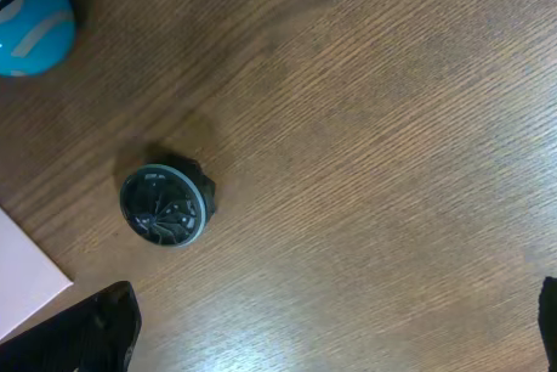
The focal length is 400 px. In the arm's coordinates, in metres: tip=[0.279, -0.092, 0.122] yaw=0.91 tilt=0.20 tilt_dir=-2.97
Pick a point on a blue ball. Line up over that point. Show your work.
Blue ball: at (9, 20)
Going straight down, the gripper lands at: (363, 152)
Gap right in the picture ≈ -0.159 m
Gap up in the picture ≈ 0.069 m
Picture right, in the arm's axes = (cos(yaw), sin(yaw)) = (cos(0.91), sin(0.91)) = (0.614, 0.790)
Picture up, in the arm's axes = (-sin(yaw), cos(yaw)) = (-0.790, 0.614)
Move = gap right × picture right + gap up × picture up = -0.159 × (0.614, 0.790) + 0.069 × (-0.790, 0.614) = (-0.152, -0.083) m
Target = tip + move = (0.279, -0.092) + (-0.152, -0.083) = (0.127, -0.175) m
Length of the move = √((-0.152)² + (-0.083)²) = 0.173 m
Lined up to begin with (within 0.02 m)? 0.173 ≥ 0.02, so no
